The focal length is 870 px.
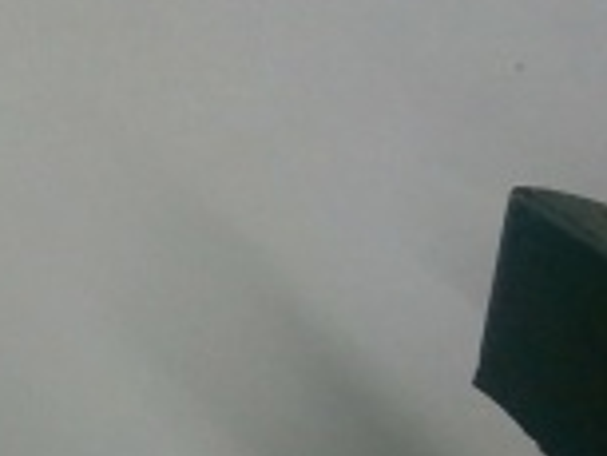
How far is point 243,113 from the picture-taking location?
17.9cm

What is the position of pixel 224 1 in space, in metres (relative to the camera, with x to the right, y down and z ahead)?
(-0.018, -0.050, 0.193)

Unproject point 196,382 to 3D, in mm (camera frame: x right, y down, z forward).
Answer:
(-19, 27, 152)

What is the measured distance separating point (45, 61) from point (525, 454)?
0.126 m

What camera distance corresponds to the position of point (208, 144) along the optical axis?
176 mm

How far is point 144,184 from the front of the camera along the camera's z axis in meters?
0.173

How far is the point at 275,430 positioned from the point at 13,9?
0.119m

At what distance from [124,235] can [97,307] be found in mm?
16

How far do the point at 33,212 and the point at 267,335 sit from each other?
0.184 feet

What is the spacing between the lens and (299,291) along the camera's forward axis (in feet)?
0.522

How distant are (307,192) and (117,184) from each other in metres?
0.038

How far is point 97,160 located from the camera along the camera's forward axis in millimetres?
177

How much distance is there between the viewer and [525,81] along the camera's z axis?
0.176 metres

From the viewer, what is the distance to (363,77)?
18.0 centimetres

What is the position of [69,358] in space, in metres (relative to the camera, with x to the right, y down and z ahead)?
(-0.043, 0.025, 0.156)

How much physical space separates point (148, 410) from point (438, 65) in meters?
0.087

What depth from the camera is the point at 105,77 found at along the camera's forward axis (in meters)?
0.187

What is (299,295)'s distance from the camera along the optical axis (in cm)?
15.9
